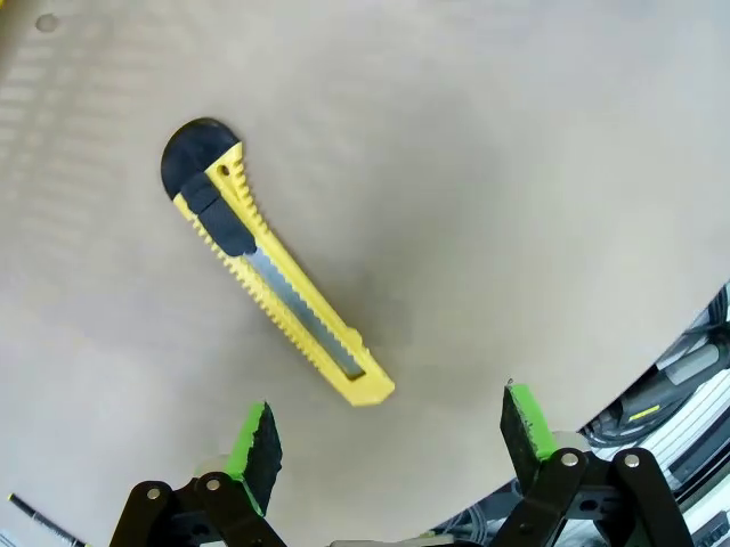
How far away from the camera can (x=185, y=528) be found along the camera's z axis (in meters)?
0.086

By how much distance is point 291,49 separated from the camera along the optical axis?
138 millimetres

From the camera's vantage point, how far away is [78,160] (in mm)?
151

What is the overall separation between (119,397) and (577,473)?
0.743ft

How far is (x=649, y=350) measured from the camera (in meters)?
0.191

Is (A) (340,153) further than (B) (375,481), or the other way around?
(B) (375,481)

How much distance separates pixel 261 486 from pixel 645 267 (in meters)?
0.193

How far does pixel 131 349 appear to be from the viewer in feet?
0.616

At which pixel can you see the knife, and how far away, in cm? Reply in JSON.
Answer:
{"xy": [268, 266], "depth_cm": 16.4}

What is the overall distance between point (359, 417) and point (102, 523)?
0.276m

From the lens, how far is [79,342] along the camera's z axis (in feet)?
0.616

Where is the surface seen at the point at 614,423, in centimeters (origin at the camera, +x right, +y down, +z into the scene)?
(25.1, 14.7, 34.2)

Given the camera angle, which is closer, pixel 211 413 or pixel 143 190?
pixel 143 190

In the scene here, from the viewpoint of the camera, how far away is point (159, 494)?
0.282 feet

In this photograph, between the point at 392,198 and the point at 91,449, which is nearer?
the point at 392,198

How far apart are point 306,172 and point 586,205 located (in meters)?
0.120

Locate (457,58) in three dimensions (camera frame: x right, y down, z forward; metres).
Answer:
(0.036, -0.083, 0.139)

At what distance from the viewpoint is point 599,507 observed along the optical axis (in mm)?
80
